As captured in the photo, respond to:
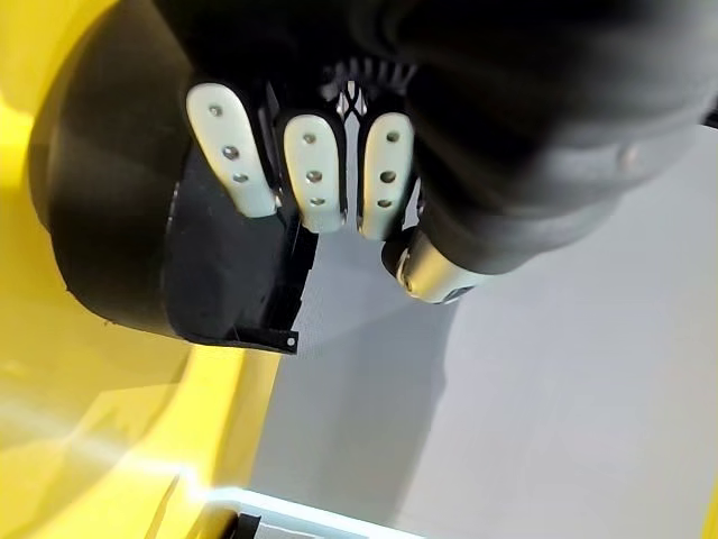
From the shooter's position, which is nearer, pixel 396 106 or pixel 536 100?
pixel 536 100

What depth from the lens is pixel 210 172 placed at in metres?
0.111

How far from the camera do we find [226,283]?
158 mm

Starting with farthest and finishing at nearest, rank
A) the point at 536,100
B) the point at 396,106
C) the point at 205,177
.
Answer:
the point at 205,177, the point at 396,106, the point at 536,100

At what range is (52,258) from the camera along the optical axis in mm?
105

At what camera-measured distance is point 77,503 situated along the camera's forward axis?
141 mm

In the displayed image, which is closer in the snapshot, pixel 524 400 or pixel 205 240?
pixel 205 240

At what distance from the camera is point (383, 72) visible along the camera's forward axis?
7.5 cm

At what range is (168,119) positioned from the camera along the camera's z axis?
96mm

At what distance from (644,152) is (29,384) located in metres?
0.172

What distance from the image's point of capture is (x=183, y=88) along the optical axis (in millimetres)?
75

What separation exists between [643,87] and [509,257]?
0.039 meters

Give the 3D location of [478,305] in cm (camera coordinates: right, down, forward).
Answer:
(22.0, 5.2, 67.8)

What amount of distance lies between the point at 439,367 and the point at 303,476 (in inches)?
14.16

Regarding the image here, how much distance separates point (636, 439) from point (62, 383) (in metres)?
0.880

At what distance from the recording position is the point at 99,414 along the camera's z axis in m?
0.144

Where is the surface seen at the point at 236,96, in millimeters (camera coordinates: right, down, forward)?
(-29, -40, 74)

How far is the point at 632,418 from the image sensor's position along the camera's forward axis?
663 mm

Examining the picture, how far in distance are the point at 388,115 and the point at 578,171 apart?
0.043m

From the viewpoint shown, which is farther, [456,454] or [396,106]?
[456,454]

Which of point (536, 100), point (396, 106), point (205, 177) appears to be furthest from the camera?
point (205, 177)

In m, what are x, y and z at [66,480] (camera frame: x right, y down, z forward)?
(-0.120, 0.079, 0.132)

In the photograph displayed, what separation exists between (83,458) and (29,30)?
15.3 centimetres
